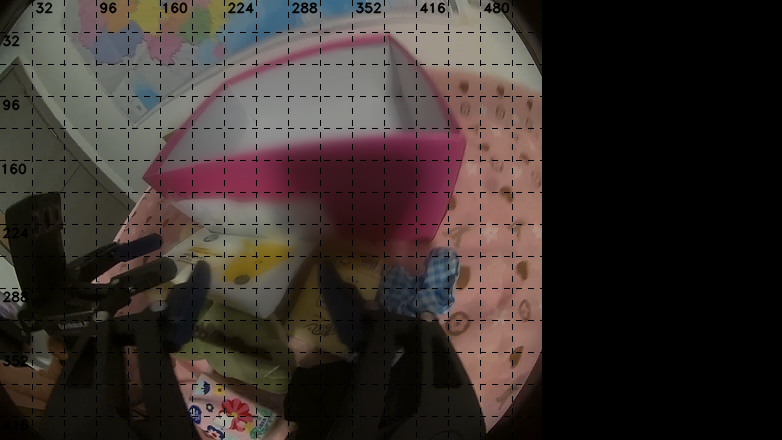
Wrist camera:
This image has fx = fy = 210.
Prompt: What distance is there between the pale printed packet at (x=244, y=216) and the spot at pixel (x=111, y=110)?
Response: 81.9 centimetres

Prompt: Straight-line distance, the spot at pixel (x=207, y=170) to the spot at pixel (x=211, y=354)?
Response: 12.8 centimetres

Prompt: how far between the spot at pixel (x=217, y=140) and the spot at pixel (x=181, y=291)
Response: 28.6 centimetres

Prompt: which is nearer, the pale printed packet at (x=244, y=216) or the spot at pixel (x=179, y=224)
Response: the pale printed packet at (x=244, y=216)

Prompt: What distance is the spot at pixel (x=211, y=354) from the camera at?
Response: 10.4 centimetres

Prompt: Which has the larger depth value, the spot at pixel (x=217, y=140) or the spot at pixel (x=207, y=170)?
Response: the spot at pixel (x=217, y=140)

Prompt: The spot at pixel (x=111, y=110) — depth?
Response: 57.4 centimetres

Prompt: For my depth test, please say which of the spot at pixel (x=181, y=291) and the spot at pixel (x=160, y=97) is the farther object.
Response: the spot at pixel (x=160, y=97)

